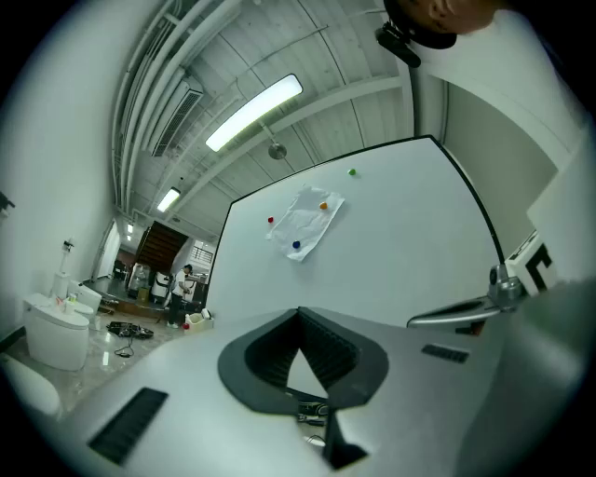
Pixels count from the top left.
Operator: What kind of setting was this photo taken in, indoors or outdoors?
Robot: Indoors, in a large room
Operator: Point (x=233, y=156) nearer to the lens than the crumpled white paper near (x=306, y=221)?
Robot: no
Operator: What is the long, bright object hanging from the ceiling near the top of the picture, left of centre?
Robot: A ceiling light
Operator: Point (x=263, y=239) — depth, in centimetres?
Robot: 61.5 cm
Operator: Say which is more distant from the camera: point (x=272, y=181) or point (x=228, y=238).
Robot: point (x=272, y=181)
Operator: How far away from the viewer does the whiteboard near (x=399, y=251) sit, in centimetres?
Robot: 33.2 cm
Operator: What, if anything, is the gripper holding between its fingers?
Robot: Nothing
